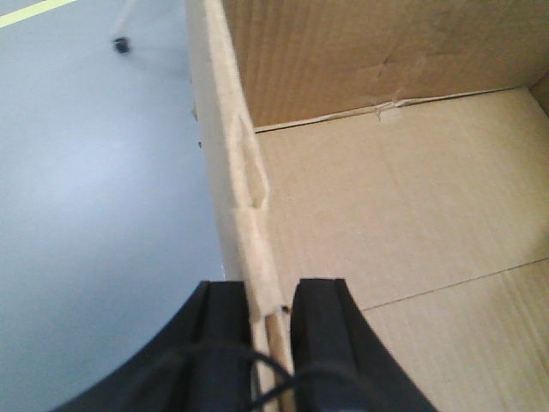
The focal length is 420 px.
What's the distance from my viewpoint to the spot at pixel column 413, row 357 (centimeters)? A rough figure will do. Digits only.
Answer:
27
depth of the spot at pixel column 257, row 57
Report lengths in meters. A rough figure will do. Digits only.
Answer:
0.28
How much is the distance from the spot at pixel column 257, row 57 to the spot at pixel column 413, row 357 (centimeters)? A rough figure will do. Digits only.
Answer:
22
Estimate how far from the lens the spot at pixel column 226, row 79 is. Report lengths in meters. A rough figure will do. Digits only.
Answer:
0.12
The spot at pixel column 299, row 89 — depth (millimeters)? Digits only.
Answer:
296
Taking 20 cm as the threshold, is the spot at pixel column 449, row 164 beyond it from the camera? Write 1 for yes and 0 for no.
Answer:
1
